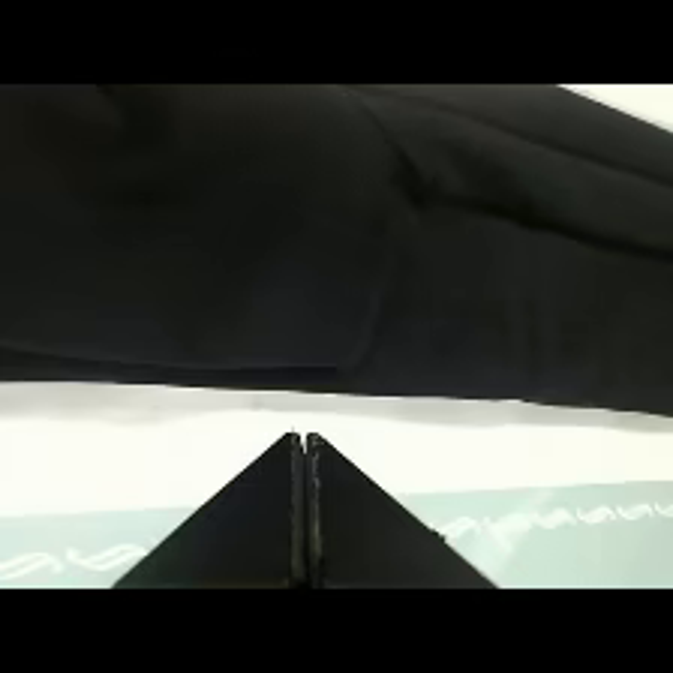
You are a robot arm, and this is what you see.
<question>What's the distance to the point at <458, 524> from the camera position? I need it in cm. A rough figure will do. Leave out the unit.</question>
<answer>37</answer>
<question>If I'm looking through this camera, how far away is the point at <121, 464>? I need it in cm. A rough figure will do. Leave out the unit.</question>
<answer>29</answer>
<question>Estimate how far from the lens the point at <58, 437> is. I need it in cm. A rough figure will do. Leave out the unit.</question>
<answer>27</answer>
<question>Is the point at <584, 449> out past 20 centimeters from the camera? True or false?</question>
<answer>True</answer>
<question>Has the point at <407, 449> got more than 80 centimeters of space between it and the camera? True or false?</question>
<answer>False</answer>
